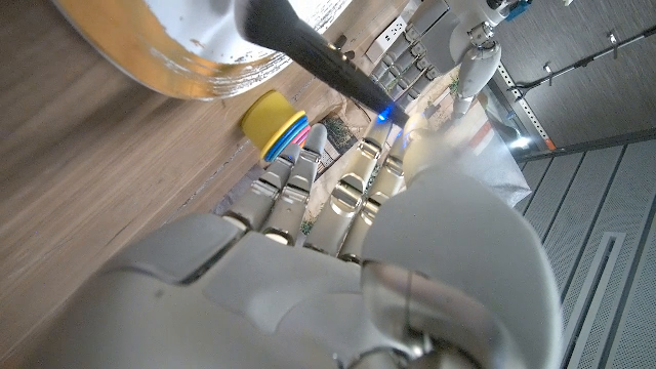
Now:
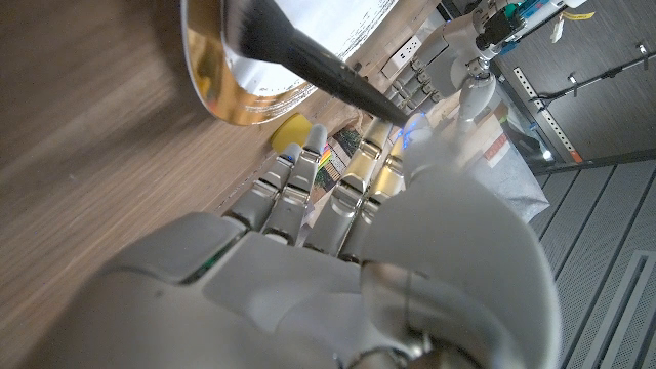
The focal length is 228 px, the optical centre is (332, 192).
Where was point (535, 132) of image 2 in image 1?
[512, 121]
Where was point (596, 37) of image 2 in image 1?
[570, 26]
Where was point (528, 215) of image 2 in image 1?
[512, 202]
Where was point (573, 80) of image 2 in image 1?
[548, 69]
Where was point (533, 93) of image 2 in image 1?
[511, 83]
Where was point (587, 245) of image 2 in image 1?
[561, 229]
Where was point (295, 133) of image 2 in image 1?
[272, 115]
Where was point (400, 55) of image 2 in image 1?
[385, 37]
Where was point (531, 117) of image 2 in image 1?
[509, 106]
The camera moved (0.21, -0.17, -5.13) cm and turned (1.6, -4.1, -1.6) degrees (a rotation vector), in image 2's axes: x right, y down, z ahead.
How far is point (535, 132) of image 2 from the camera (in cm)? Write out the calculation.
Match in image 1: (512, 121)
Lens distortion: small
With the camera's turn undone = (512, 121) rotated by (-1.6, 4.1, 1.6) degrees = (540, 129)
Disparity in x = 540 - 535 = 5 px, too small to triangulate
Estimated depth ~ 188.6 cm
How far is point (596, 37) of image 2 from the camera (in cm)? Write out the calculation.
Match in image 1: (570, 26)
Lens distortion: small, but non-square pixels can throw off triangulation
Estimated depth ~ 134.1 cm
